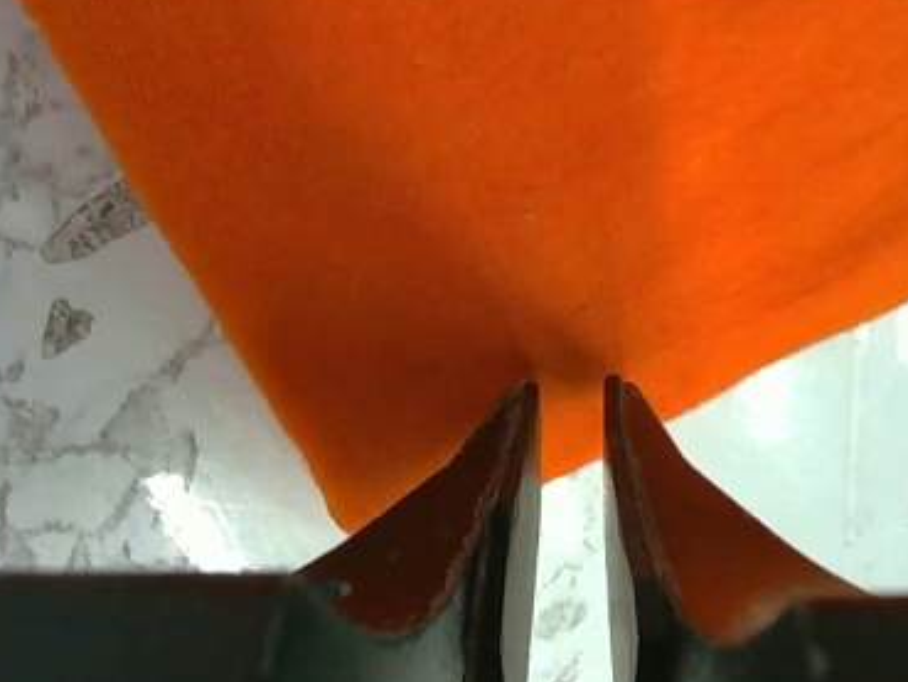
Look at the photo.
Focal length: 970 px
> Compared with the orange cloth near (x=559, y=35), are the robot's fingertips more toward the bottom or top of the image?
Bottom.
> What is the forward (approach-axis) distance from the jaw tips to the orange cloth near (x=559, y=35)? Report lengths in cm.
2.7 cm.
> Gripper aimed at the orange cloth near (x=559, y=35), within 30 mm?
No.
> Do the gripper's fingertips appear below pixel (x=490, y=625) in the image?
No.
